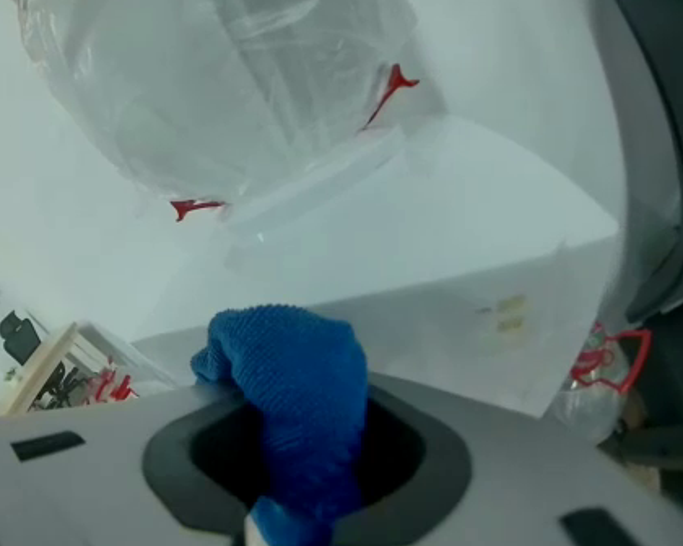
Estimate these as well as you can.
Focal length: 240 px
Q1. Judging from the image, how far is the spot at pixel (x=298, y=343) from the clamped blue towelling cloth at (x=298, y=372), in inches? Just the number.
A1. 0.4

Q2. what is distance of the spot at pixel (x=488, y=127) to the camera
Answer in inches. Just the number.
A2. 10.4

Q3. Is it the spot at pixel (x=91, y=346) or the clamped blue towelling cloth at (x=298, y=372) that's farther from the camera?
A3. spot at pixel (x=91, y=346)

